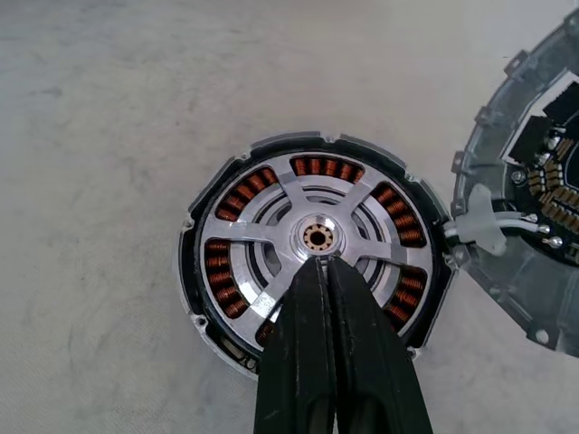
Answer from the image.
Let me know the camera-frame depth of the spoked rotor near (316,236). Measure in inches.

4.7 in

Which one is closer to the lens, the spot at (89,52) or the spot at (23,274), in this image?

the spot at (23,274)

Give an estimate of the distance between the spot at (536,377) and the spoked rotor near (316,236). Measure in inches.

3.7 in

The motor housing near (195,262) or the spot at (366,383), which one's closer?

the spot at (366,383)

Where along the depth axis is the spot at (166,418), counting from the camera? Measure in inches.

4.5 in

